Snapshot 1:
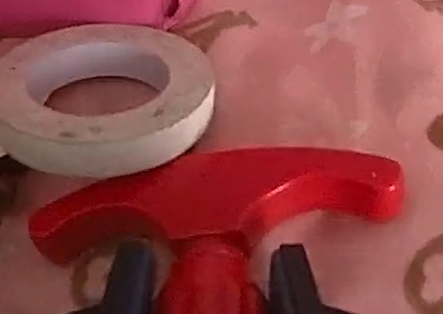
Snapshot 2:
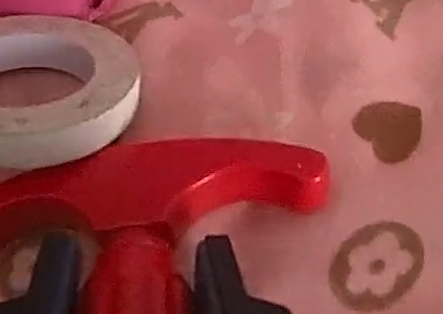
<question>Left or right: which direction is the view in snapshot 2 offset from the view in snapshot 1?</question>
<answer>Right</answer>
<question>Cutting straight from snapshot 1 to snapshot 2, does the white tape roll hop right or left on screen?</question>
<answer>Left</answer>
